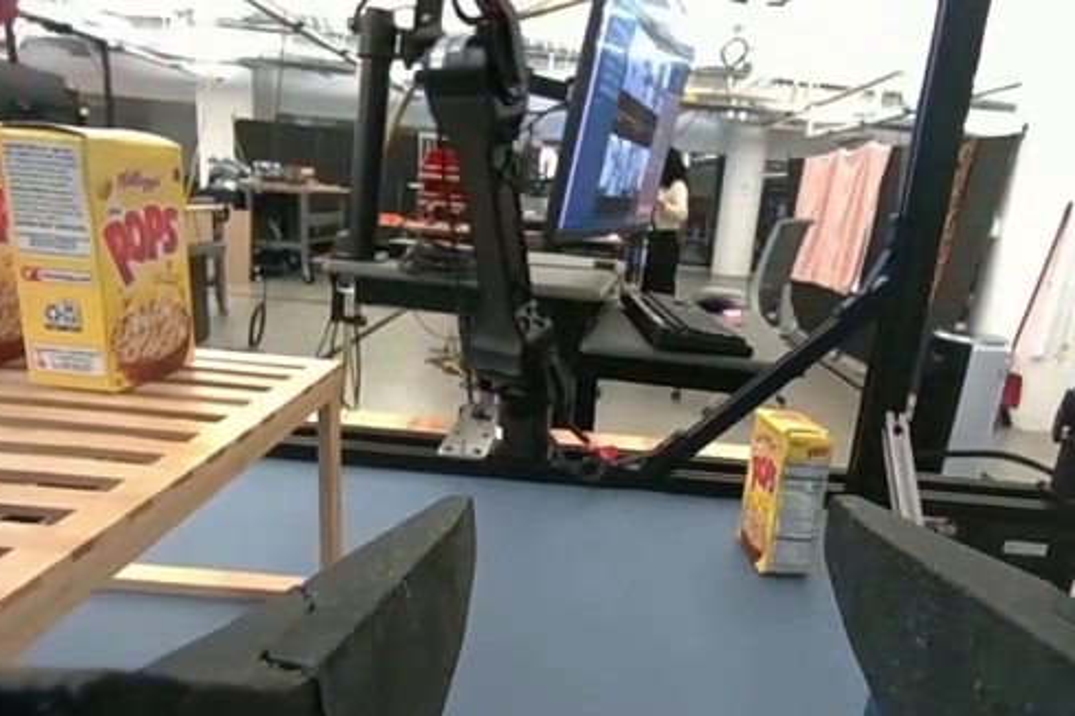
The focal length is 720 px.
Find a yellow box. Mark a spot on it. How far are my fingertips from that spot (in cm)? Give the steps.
Where the fingertips would meet: pixel (654, 526), depth ≈ 11.0 cm
Yellow box: pixel (95, 198), depth ≈ 32.2 cm
Ahead = object depth − fingertip depth = 32.2 − 11.0 = 21.2 cm
Right of the fingertips ≈ -23.5 cm
Down from the fingertips ≈ -11.2 cm
Total distance = √(ahead² + right² + down²) = √(21.2² + (-23.5)² + (-11.2)²) = 33.6 cm
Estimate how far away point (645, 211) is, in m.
1.475
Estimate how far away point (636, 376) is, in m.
1.111
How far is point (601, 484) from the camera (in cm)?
72.8
